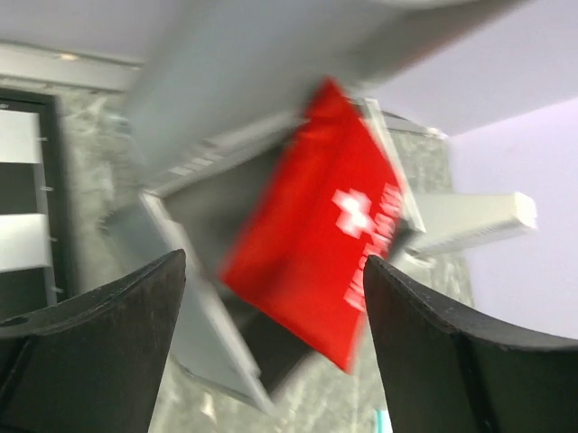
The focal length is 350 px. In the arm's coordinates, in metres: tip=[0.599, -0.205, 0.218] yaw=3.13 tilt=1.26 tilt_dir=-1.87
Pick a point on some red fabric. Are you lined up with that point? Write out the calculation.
Red fabric: at (300, 254)
Going straight down, the gripper lands at: (191, 275)
Offset right in the picture ≈ 0.056 m
Offset up in the picture ≈ 0.015 m
Picture right, in the arm's axes = (cos(yaw), sin(yaw)) = (cos(3.13), sin(3.13)) = (-1.000, 0.012)
Picture up, in the arm's axes = (-sin(yaw), cos(yaw)) = (-0.012, -1.000)
Move = offset right × picture right + offset up × picture up = 0.056 × (-1.000, 0.012) + 0.015 × (-0.012, -1.000) = (-0.056, -0.014) m
New position = tip + move = (0.599, -0.205) + (-0.056, -0.014) = (0.543, -0.219) m
Distance to move = √((-0.056)² + (-0.014)²) = 0.058 m
Lined up (within 0.02 m)? 0.058 ≥ 0.02, so no
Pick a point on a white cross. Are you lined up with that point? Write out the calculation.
White cross: at (354, 221)
Going straight down, the gripper lands at: (191, 275)
Offset right in the picture ≈ 0.104 m
Offset up in the picture ≈ 0.044 m
Picture right, in the arm's axes = (cos(yaw), sin(yaw)) = (cos(3.13), sin(3.13)) = (-1.000, 0.012)
Picture up, in the arm's axes = (-sin(yaw), cos(yaw)) = (-0.012, -1.000)
Move = offset right × picture right + offset up × picture up = 0.104 × (-1.000, 0.012) + 0.044 × (-0.012, -1.000) = (-0.105, -0.043) m
New position = tip + move = (0.599, -0.205) + (-0.105, -0.043) = (0.494, -0.248) m
Distance to move = √((-0.105)² + (-0.043)²) = 0.113 m
Lined up (within 0.02 m)? 0.113 ≥ 0.02, so no
